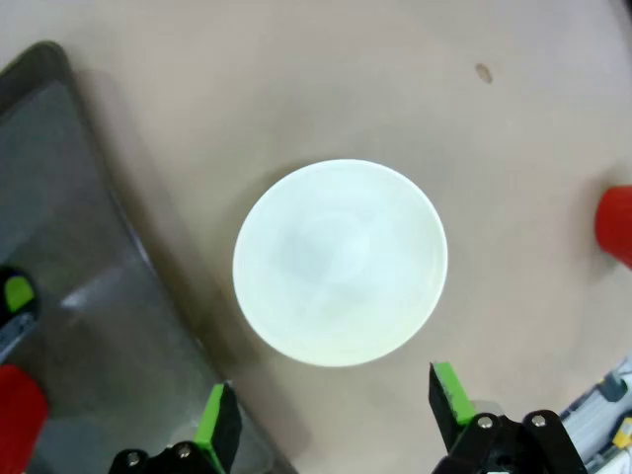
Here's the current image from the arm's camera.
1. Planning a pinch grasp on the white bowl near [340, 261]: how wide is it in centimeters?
That'd be about 11.0 cm.
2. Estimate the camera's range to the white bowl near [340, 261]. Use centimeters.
18.6 cm, roughly.
